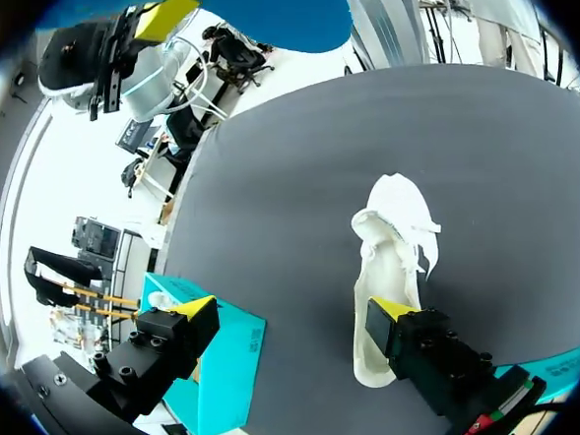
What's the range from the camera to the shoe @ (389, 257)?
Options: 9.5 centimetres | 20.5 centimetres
20.5 centimetres
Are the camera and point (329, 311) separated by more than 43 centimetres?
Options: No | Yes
No
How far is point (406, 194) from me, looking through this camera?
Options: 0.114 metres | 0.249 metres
0.249 metres
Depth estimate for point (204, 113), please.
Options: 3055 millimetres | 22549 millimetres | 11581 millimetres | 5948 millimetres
3055 millimetres
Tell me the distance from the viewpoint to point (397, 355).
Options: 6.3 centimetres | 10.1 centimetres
6.3 centimetres
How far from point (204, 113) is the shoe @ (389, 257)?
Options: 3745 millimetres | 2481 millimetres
3745 millimetres
